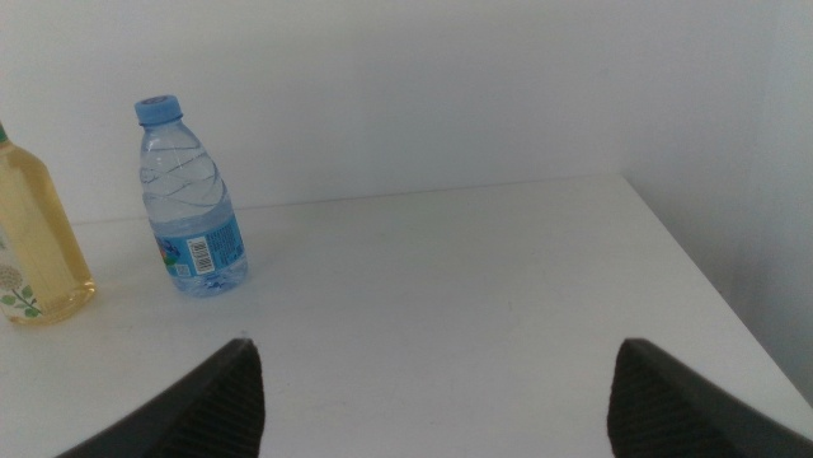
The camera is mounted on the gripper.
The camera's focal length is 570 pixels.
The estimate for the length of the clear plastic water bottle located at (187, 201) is 16.8cm.
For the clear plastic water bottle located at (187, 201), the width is 6.2cm.
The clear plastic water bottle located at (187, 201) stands 16.0cm high.
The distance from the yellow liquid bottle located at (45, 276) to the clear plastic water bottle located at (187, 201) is 13.4cm.
